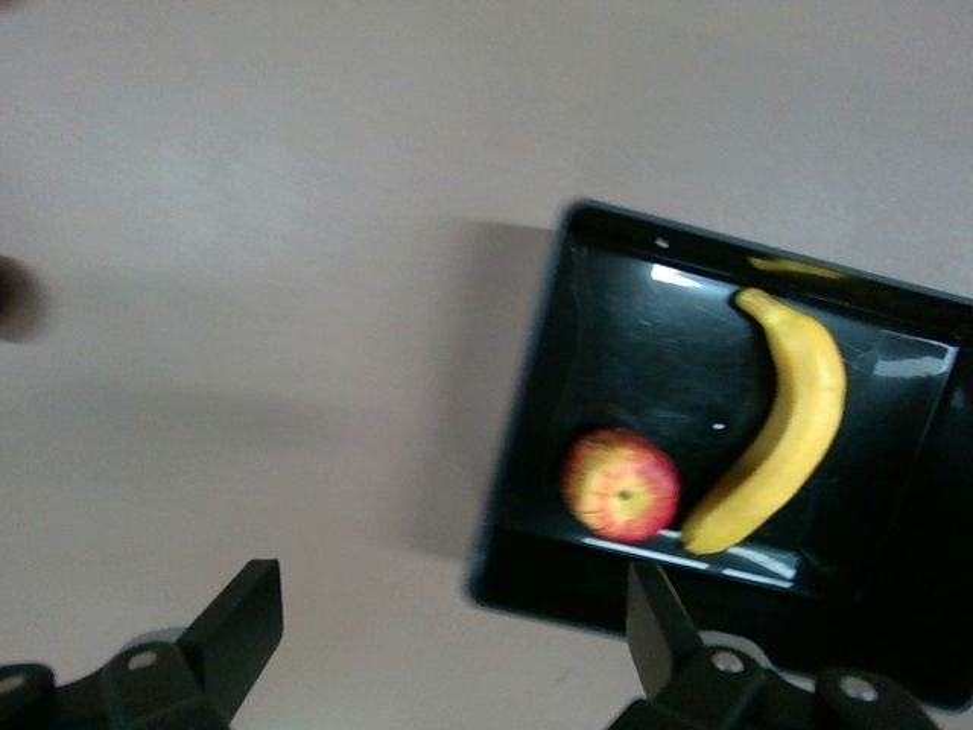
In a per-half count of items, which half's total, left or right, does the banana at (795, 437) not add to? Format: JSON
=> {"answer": "left"}
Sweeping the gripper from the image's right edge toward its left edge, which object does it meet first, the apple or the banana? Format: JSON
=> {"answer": "the banana"}
